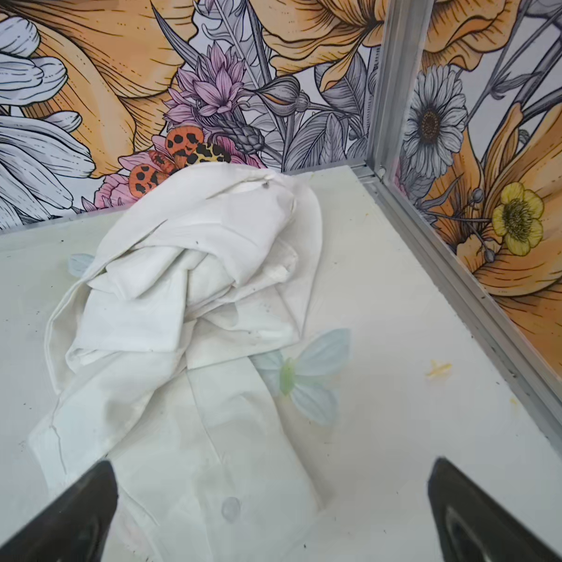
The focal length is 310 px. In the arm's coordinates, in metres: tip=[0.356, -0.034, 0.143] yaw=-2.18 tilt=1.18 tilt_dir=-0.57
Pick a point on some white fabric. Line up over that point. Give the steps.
White fabric: pixel (201, 292)
Going straight down, the gripper lands at: (288, 534)
Gap right in the picture ≈ -0.056 m
Gap up in the picture ≈ 0.134 m
Picture right, in the arm's axes = (cos(yaw), sin(yaw)) = (cos(-2.18), sin(-2.18)) = (-0.572, -0.820)
Picture up, in the arm's axes = (-sin(yaw), cos(yaw)) = (0.820, -0.572)
Move = gap right × picture right + gap up × picture up = -0.056 × (-0.572, -0.820) + 0.134 × (0.820, -0.572) = (0.142, -0.031) m
New position = tip + move = (0.356, -0.034) + (0.142, -0.031) = (0.498, -0.065) m
Distance to move = √(0.142² + (-0.031)²) = 0.145 m
Lined up before the move (within 0.02 m)? 0.145 ≥ 0.02, so no
